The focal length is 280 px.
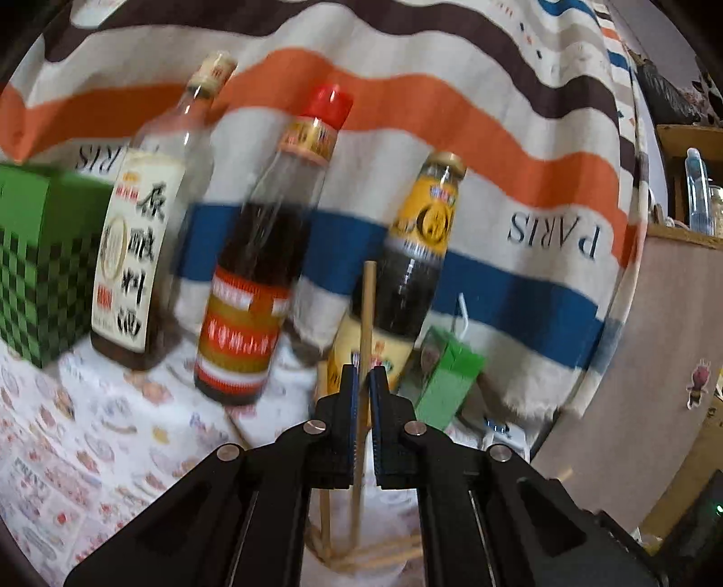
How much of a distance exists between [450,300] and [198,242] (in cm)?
23.8

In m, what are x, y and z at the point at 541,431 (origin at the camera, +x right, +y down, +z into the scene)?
(0.253, 0.181, 0.295)

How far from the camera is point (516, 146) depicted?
0.229 metres

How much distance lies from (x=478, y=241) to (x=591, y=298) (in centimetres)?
12.7

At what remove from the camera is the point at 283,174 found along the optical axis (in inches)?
6.84

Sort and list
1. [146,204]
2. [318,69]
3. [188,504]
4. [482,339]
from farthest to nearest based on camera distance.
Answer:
[482,339], [318,69], [146,204], [188,504]

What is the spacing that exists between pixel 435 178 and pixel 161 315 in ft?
0.798

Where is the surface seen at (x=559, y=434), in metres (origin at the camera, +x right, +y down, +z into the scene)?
(0.264, 0.175, 0.265)

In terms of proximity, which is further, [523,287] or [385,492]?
[523,287]

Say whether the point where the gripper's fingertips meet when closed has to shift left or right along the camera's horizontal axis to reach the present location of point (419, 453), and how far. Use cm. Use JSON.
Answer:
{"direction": "right", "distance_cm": 1.8}

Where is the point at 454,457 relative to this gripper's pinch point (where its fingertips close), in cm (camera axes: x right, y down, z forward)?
(2.6, 0.8, -6.6)

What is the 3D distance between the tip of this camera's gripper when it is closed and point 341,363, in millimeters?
78

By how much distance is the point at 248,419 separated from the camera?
18.9 cm

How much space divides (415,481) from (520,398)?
0.193 m

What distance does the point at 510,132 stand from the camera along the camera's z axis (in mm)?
219

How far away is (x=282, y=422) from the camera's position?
204 millimetres

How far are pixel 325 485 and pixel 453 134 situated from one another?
0.846 ft

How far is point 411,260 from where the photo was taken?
0.193 m

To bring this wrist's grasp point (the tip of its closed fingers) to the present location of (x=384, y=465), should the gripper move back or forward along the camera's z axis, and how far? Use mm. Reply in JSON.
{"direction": "back", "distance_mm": 64}

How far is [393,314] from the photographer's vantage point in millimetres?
198

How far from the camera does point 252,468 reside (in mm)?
64

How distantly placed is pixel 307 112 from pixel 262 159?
0.161ft

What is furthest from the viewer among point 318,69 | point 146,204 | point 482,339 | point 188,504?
point 482,339

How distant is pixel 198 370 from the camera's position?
188 mm

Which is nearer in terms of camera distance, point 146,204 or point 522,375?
point 146,204

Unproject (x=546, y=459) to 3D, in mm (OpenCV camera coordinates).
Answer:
(250, 212, 264)

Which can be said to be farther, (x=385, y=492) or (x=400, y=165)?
(x=385, y=492)
